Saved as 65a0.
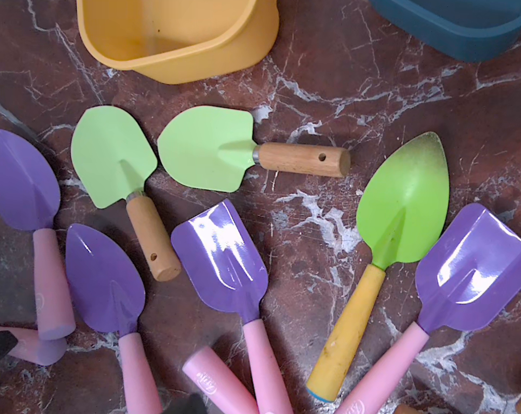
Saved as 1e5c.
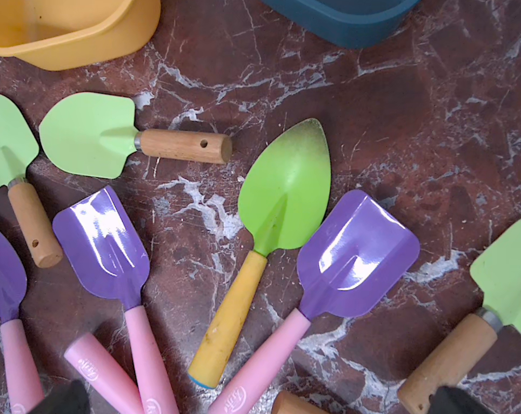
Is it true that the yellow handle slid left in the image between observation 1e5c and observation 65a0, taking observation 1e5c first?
No
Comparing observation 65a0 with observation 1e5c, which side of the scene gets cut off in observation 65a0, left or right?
Right
